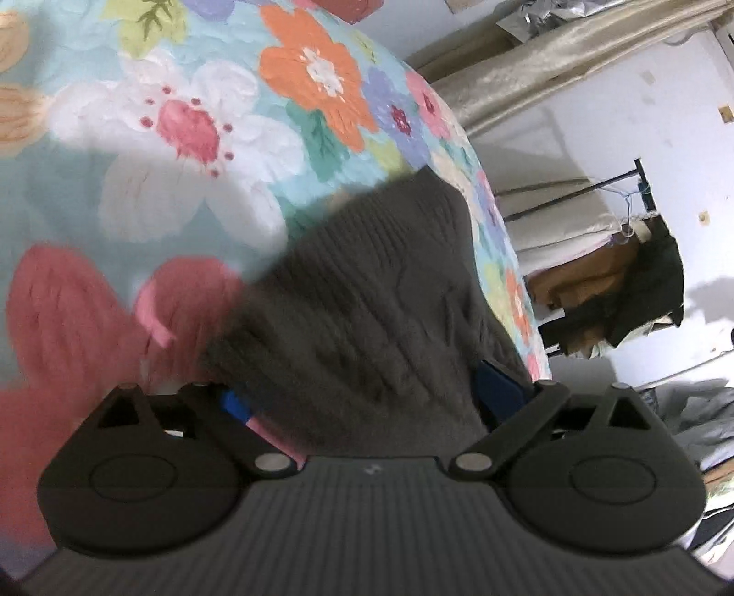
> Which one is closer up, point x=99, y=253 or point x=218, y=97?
point x=99, y=253
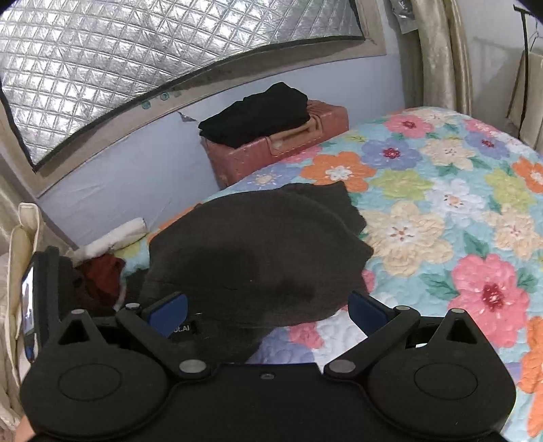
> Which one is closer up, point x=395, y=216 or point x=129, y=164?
point x=395, y=216
